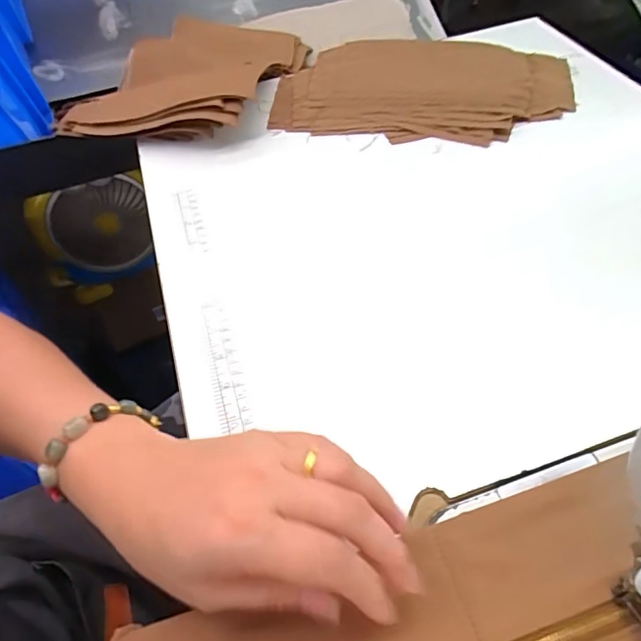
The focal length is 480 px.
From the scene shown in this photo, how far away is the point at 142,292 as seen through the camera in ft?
2.991

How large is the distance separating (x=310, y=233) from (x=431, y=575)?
1.296 ft

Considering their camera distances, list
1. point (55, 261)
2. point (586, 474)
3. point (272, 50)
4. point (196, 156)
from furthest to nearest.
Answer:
point (55, 261) > point (272, 50) > point (196, 156) > point (586, 474)

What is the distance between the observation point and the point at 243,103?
481mm

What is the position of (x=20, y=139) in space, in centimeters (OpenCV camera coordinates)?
(-33.8, -20.4, 53.5)

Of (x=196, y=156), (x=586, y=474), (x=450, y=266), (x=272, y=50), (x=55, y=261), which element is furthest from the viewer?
(x=55, y=261)

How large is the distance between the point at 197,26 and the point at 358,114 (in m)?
0.354

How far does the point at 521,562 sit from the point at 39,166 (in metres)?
0.638

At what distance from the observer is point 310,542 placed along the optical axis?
0.666ft

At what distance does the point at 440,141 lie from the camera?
1.581 feet

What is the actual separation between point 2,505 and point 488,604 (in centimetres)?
38.6

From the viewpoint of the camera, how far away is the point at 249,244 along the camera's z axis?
563mm

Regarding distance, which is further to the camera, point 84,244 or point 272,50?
point 84,244

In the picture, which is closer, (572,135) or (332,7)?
(572,135)

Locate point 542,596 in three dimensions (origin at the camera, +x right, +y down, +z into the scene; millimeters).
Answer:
(113, 141, 242)

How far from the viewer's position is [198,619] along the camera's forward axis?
23.7 cm

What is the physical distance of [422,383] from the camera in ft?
1.987

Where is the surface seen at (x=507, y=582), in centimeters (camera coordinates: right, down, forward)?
(9.7, 13.6, 24.6)

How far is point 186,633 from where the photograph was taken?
0.234m

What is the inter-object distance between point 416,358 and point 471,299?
0.099 meters

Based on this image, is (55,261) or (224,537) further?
(55,261)

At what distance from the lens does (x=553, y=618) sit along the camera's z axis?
0.774 feet

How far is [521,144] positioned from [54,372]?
1.539 ft
